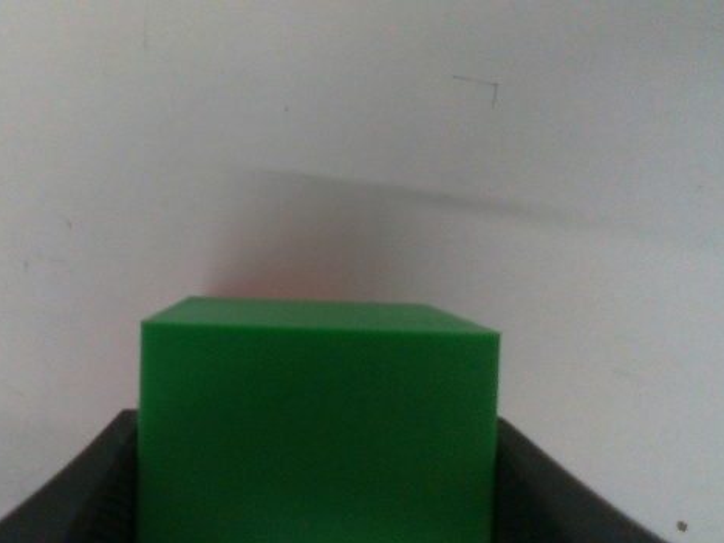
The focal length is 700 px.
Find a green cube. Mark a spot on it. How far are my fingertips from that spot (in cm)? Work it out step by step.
Where the fingertips would meet: pixel (306, 463), depth ~ 11.9 cm
Green cube: pixel (321, 401), depth ~ 10.5 cm
Ahead = object depth - fingertip depth = 10.5 - 11.9 = -1.4 cm
Right of the fingertips ~ 0.1 cm
Down from the fingertips ~ -1.3 cm
Total distance = sqrt(ahead**2 + right**2 + down**2) = sqrt((-1.4)**2 + 0.1**2 + (-1.3)**2) = 1.9 cm
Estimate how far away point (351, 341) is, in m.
0.106
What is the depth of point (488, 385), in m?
0.107
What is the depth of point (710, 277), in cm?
22.2
